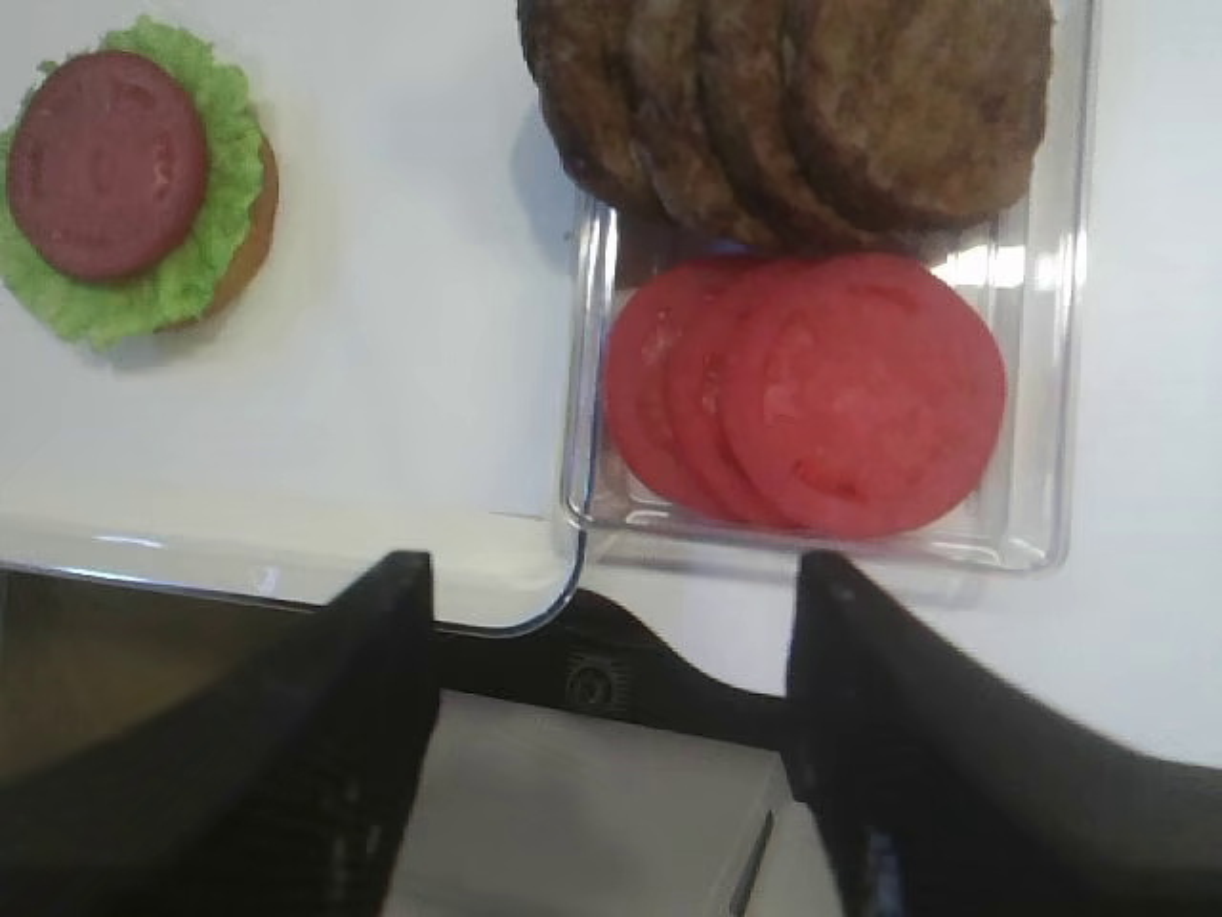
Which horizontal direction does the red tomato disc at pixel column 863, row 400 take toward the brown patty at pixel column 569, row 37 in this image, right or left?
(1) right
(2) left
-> 2
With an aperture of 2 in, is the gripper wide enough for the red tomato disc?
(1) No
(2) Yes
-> 1
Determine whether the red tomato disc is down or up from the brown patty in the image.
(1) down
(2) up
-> 1
